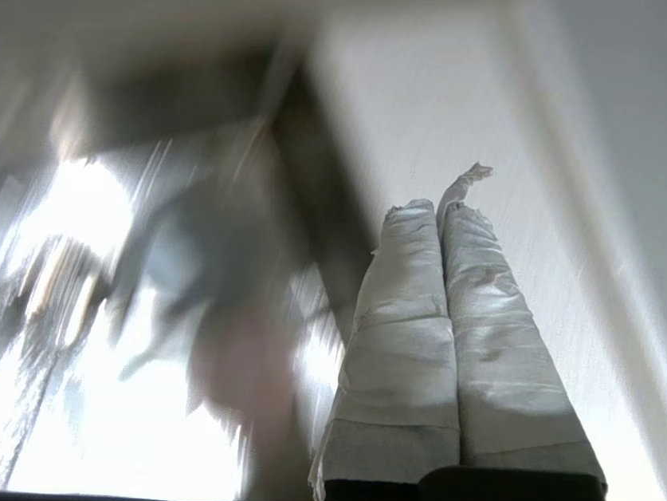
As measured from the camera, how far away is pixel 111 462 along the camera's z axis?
50.3 cm

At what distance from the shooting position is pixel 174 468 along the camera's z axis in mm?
510

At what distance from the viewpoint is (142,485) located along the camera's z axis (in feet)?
1.658

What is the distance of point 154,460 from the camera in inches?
20.03

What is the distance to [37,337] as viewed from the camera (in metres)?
0.503

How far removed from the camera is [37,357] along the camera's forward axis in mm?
502

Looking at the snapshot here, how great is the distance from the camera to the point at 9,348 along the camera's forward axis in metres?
0.500
